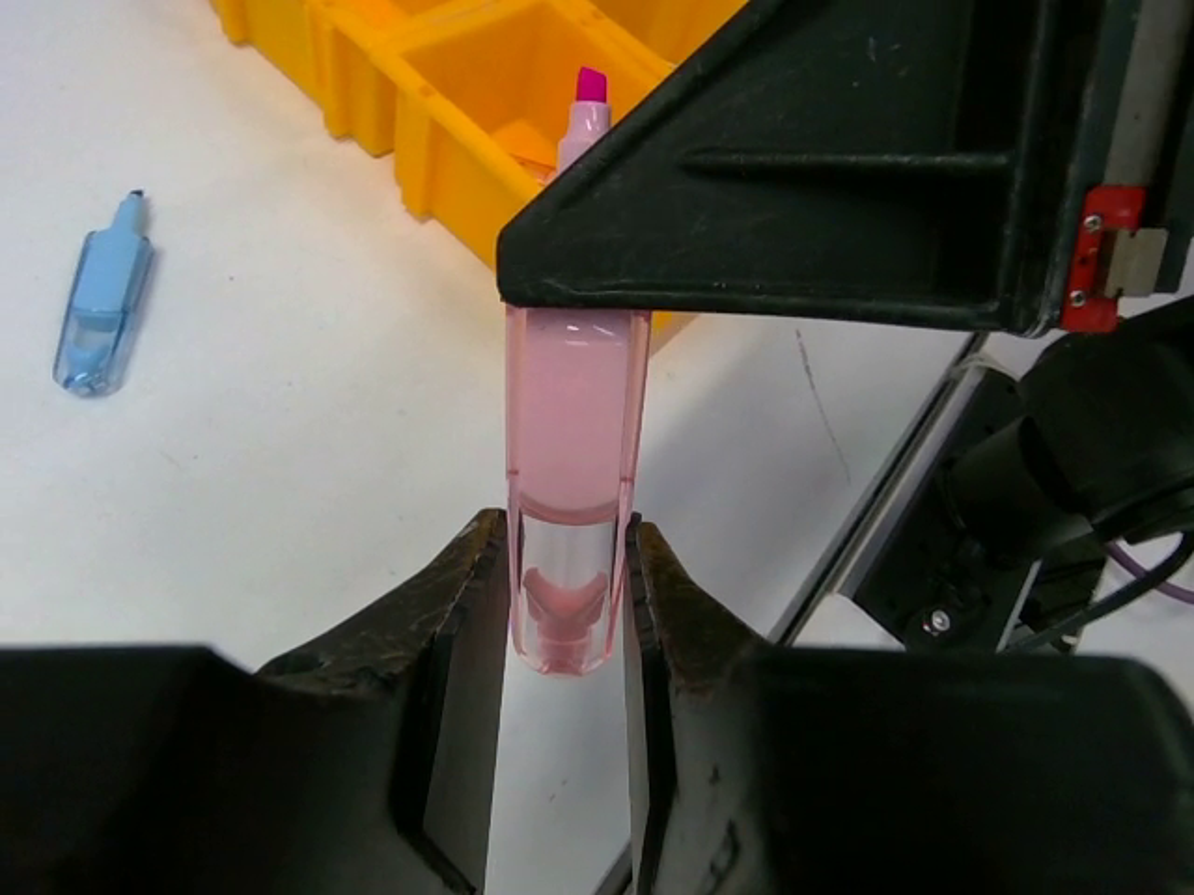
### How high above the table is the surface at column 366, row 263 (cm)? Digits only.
0.0

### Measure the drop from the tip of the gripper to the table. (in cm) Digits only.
17.2

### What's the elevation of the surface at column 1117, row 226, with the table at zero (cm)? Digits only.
25.7

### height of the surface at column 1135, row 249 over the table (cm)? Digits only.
25.7

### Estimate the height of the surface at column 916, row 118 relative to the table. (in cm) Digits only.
24.9

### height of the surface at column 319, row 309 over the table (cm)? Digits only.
0.0

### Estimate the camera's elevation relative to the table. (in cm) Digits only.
30.9

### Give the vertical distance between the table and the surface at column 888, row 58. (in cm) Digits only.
25.2

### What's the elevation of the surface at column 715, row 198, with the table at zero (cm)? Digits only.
23.1

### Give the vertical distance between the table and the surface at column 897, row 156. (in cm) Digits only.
24.6

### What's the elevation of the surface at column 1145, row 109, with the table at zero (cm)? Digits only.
26.6

